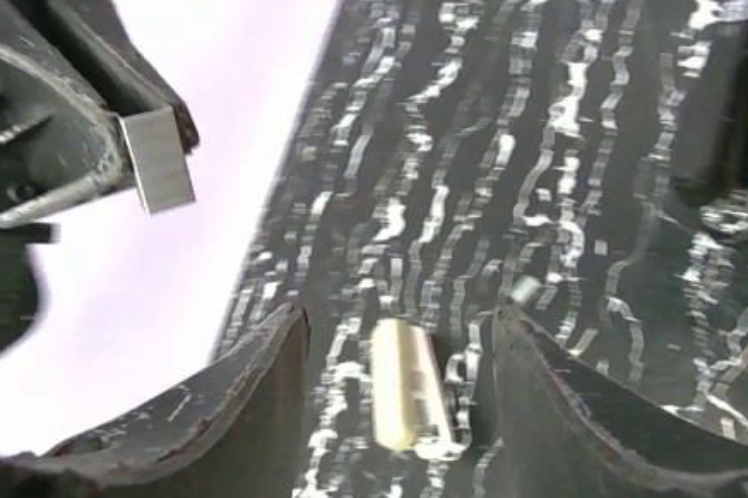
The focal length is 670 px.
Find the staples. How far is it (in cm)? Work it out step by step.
Position in the image: (413, 382)
Opposite edges: (411, 324), (418, 456)
Span in pixels = √((418 − 411)² + (456 − 324)²) = 132 px
Actual span ≈ 9.8 cm
Depth = focal length × actual span ÷ span in pixels = 670 × 9.8 ÷ 132 = 49.7 cm
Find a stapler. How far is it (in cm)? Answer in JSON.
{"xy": [19, 77], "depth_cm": 19.0}
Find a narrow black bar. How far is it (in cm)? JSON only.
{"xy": [726, 103], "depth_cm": 35.4}
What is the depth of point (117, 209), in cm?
73.3
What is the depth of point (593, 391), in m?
0.095
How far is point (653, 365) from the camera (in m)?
0.399
